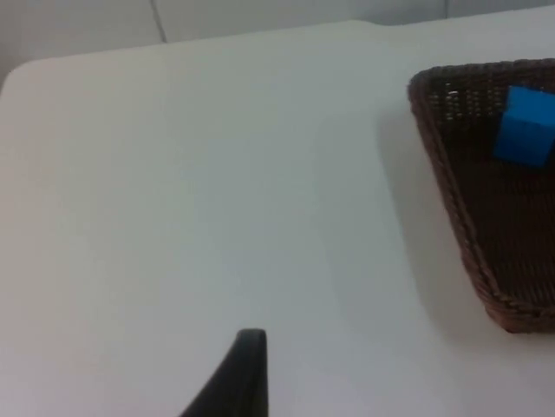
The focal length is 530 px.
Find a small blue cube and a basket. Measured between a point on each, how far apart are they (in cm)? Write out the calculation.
Small blue cube: at (526, 130), depth ≈ 49.6 cm
Basket: at (499, 201), depth ≈ 50.6 cm
Gap across the image ≈ 6.9 cm
Depth gap = 50.6 − 49.6 = 1.0 cm
Straight-line distance = √(gap across the image² + depth gap²) = √(6.9² + 1.0²) = 7.0 cm
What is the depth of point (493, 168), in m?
0.534
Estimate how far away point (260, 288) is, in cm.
47.3
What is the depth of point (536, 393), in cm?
39.9
